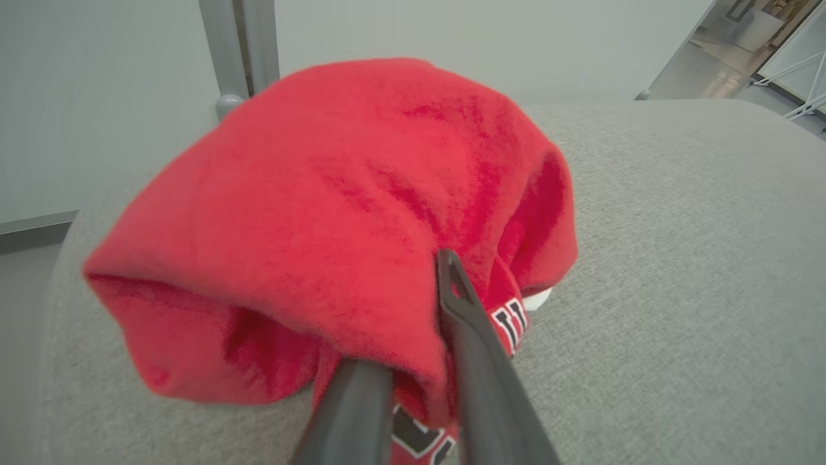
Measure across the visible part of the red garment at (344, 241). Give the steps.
Actual span ≈ 14.0 cm
Edge pixels: (222, 401), (469, 81)
Span in pixels = sqrt((469 - 222)^2 + (401 - 81)^2) = 404 px
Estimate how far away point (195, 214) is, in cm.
7.9
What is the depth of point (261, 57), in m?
0.409
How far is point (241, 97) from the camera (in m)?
0.430
